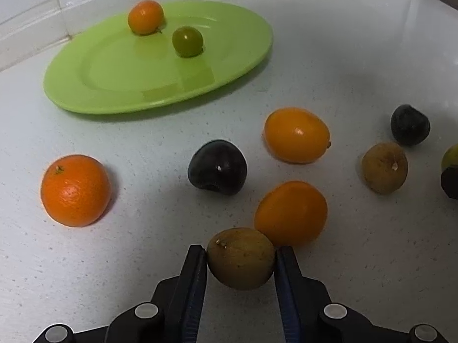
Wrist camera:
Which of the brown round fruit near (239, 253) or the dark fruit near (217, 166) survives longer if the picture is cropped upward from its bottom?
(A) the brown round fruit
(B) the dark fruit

B

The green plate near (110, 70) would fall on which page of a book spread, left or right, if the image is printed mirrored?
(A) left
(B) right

B

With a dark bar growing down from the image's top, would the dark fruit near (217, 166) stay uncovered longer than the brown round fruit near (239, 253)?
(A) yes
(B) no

B

